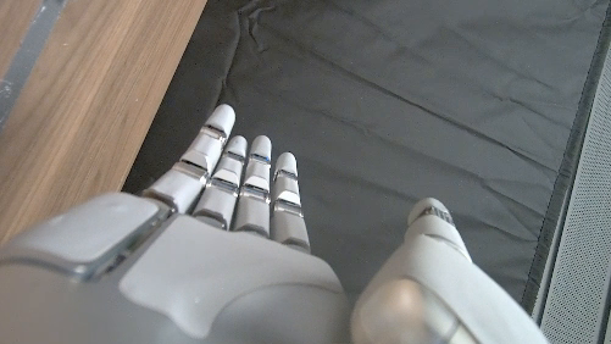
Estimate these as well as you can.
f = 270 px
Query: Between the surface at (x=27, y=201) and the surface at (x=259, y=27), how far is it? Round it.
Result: 42 cm
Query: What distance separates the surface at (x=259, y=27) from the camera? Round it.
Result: 51 cm
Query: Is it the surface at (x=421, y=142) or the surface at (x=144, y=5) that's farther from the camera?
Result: the surface at (x=421, y=142)
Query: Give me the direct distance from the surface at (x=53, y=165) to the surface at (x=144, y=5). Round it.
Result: 19 cm
